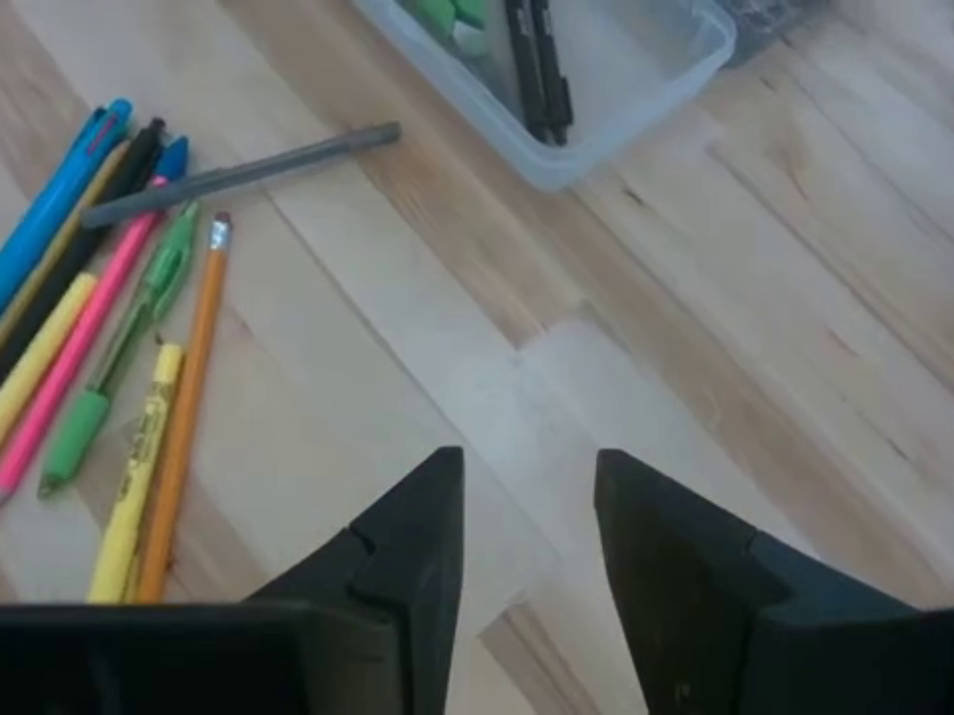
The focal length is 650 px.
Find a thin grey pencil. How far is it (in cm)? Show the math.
Pixel: (219, 179)
Edges: (83, 220), (399, 128)
Size in pixels = sqrt((399 - 83)^2 + (220 - 128)^2) = 329 px
Physical size: about 14.9 cm
Distance from the camera = focal length * physical size / size in pixels = 650 * 14.9 / 329 = 29.4 cm
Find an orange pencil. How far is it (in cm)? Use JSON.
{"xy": [179, 437], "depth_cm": 25.7}
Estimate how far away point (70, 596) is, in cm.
23.8
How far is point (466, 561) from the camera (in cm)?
25.7
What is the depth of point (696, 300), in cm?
30.9
